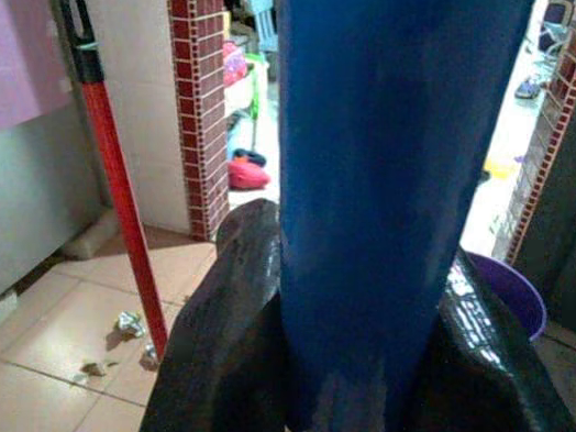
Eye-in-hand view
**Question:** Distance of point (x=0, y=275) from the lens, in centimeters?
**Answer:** 106.4 cm, roughly.

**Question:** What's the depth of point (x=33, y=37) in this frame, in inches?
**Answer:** 40.4 in from the camera.

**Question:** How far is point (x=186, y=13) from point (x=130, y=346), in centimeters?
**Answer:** approx 80.3 cm

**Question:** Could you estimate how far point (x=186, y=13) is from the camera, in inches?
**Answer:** Somewhere near 41.7 in.

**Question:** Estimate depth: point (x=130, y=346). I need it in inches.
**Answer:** Maybe 41.6 in.

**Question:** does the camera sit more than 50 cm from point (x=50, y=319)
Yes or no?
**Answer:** yes

